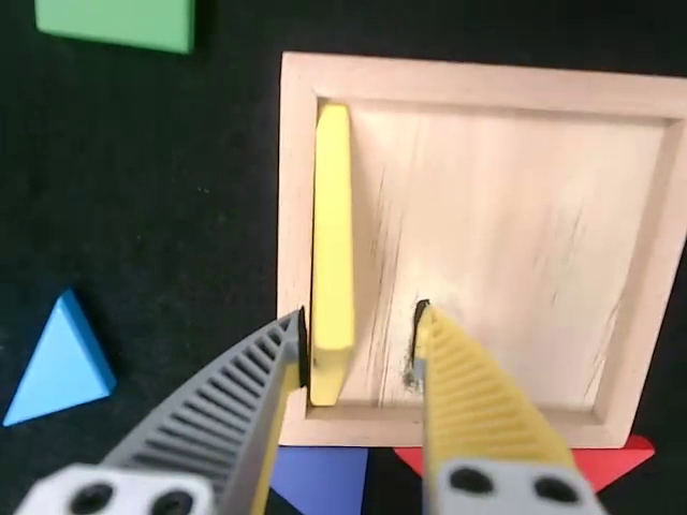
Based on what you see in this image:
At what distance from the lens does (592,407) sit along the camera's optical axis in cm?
16.6

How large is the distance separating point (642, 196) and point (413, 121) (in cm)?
7.2

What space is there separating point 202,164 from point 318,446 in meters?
0.098

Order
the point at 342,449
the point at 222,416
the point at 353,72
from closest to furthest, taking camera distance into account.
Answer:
the point at 222,416 < the point at 353,72 < the point at 342,449

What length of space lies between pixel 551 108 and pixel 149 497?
0.126 m

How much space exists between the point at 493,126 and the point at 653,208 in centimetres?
5.6

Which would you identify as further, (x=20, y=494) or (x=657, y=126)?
(x=20, y=494)

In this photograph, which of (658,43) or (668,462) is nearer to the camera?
(658,43)

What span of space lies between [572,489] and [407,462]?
0.340 ft

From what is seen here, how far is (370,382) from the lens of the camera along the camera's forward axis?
15.7cm

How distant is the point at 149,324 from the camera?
147mm

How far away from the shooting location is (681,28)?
0.128m

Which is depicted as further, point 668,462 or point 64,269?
point 668,462

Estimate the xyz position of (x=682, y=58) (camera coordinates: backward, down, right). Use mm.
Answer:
(-130, -52, 94)

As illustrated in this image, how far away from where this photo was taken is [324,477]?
6.48 inches

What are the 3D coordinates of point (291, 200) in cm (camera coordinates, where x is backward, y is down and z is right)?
(-13.6, -1.5, -1.1)

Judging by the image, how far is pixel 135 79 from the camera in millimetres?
126

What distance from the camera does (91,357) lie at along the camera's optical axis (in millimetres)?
143

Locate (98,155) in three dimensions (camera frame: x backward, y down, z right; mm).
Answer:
(-132, -26, -63)

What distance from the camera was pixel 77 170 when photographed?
5.22 inches

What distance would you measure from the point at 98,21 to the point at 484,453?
4.93 inches

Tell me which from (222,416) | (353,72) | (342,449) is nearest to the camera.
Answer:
(222,416)

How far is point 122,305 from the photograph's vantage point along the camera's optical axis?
145mm
